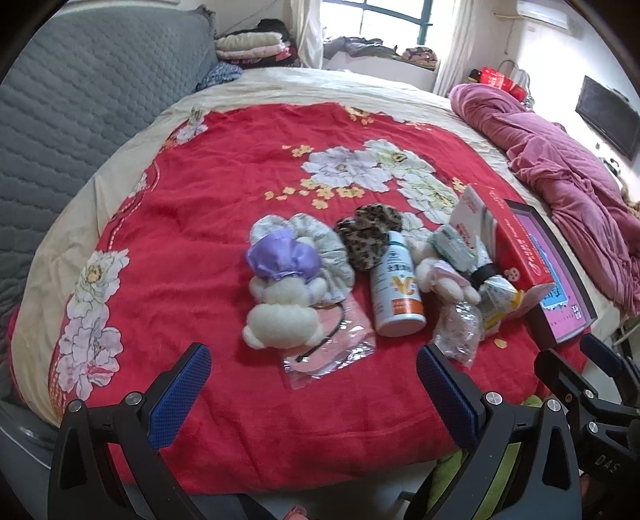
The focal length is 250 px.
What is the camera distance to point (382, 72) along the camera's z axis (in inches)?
81.57

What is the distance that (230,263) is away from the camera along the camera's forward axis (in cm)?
26.0

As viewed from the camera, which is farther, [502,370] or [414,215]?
[414,215]

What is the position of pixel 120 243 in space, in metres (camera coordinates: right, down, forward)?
(-0.281, -0.044, 0.271)

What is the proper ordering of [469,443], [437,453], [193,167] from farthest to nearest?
[193,167] > [437,453] > [469,443]

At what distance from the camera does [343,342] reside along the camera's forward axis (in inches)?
8.20

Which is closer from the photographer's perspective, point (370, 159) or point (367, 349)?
point (367, 349)

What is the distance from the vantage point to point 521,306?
0.221 metres

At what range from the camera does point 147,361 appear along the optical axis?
186 millimetres

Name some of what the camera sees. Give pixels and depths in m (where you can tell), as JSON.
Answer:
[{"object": "red flowered blanket", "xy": [224, 192], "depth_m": 0.339}, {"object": "white bottle", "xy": [396, 288], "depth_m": 0.222}, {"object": "leopard scrunchie", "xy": [366, 236], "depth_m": 0.246}, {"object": "purple cap", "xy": [284, 256], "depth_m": 0.194}, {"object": "grey padded headboard", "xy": [80, 120]}, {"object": "pale scrunchie", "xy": [320, 244]}]

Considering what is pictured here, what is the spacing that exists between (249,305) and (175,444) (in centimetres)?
15.0

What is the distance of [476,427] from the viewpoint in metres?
0.055

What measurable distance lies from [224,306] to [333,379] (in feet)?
0.403

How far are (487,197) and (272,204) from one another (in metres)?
0.305

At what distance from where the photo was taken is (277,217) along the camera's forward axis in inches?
9.59

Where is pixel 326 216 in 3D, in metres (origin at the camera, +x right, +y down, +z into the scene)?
(0.014, -0.078, 0.326)

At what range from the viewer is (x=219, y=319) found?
219 millimetres

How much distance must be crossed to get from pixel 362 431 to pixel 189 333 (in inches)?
7.02
